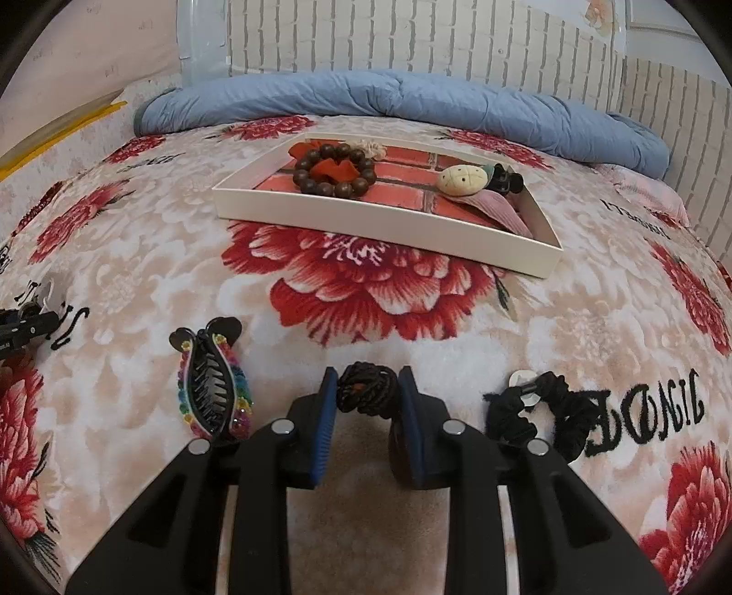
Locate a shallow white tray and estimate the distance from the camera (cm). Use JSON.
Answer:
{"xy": [366, 220], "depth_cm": 22.2}

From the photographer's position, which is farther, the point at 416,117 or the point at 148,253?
the point at 416,117

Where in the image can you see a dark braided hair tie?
(366, 388)

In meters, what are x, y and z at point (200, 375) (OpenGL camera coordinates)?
(-0.084, -0.038, -0.120)

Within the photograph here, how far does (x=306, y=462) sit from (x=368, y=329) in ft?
0.369

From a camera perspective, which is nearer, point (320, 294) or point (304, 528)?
point (304, 528)

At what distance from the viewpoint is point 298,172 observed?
0.281 m

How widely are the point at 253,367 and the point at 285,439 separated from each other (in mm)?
89

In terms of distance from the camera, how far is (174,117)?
65.9 centimetres

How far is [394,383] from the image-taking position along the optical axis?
11.1cm

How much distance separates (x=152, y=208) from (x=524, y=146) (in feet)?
2.890

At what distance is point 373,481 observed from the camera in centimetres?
10.9

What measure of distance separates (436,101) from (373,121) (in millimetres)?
191

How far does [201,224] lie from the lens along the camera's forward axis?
0.250 m

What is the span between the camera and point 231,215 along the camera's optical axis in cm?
24.7

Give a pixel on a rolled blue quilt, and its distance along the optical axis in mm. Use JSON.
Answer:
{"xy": [412, 101], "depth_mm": 619}

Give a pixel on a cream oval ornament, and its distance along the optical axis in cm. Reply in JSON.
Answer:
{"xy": [459, 180], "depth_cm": 26.9}

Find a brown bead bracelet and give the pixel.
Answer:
(334, 170)

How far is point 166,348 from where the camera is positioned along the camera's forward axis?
150mm

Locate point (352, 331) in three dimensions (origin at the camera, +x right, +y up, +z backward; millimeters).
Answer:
(-9, -19, -172)

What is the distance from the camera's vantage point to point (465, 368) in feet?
0.514

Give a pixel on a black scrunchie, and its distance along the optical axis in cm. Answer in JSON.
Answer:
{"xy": [544, 412], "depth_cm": 13.3}

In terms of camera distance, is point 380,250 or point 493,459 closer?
point 493,459
